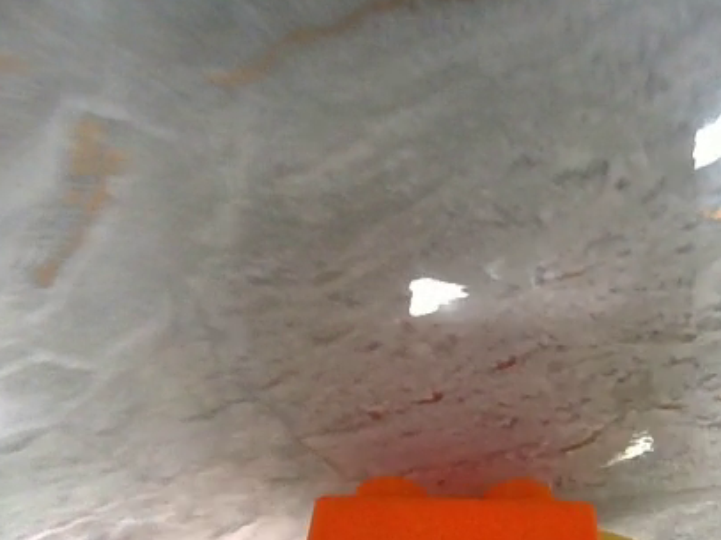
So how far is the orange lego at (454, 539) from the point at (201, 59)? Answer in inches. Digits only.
2.2
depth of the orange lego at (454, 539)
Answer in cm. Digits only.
7.4
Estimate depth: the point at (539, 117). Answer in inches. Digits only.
2.6
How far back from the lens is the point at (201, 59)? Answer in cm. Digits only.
6.7
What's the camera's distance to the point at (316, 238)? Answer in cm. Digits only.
7.6
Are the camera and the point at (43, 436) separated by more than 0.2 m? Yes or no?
No
